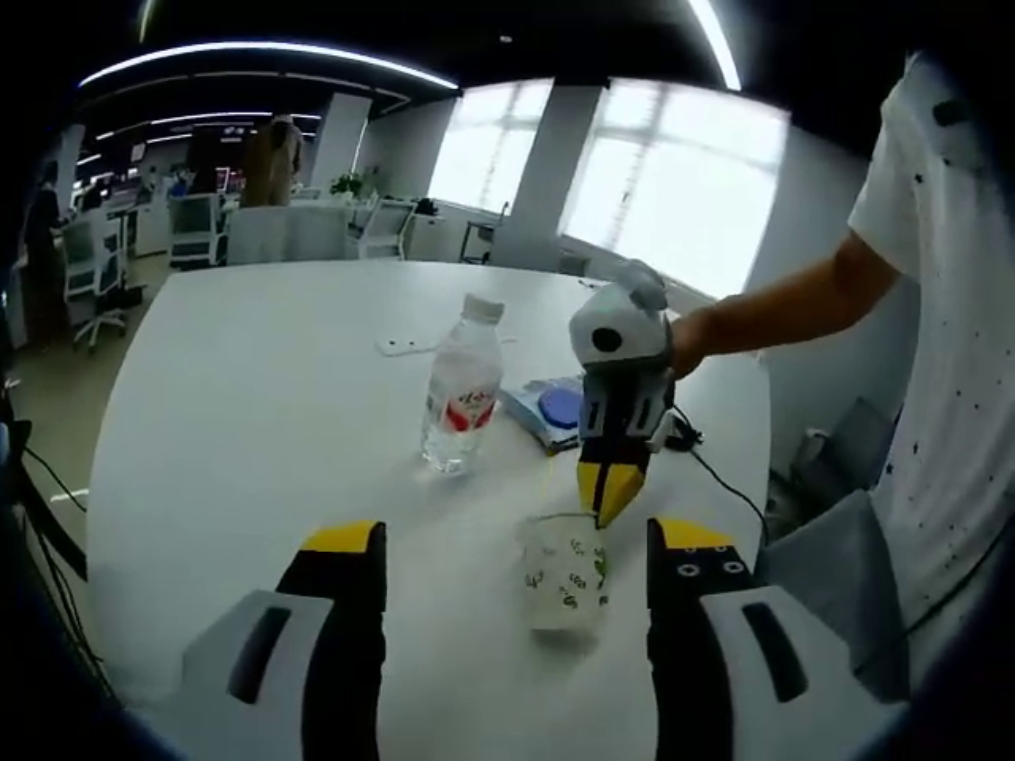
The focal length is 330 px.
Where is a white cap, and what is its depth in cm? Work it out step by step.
Position in the image: (481, 309)
Edge pixels: (463, 303), (502, 316)
Size in the image = sqrt((502 - 463)^2 + (316 - 303)^2) = 41 px
Actual size ≈ 3.2 cm
Depth = focal length * actual size / size in the image = 330 * 3.2 / 41 = 25.8 cm
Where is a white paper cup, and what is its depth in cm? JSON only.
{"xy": [562, 546], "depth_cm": 20.0}
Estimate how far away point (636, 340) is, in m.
0.240
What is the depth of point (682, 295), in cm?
229.7
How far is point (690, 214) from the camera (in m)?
2.145
